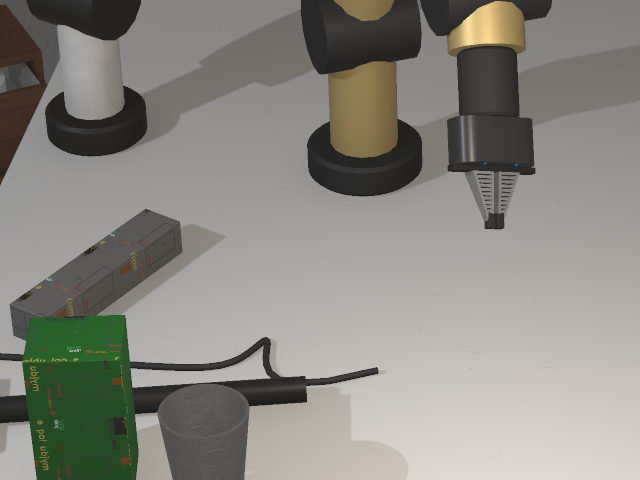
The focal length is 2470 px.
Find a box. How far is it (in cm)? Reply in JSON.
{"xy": [102, 271], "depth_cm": 246.0}
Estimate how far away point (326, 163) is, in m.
2.631
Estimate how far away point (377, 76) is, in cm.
258.6
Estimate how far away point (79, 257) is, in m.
2.483
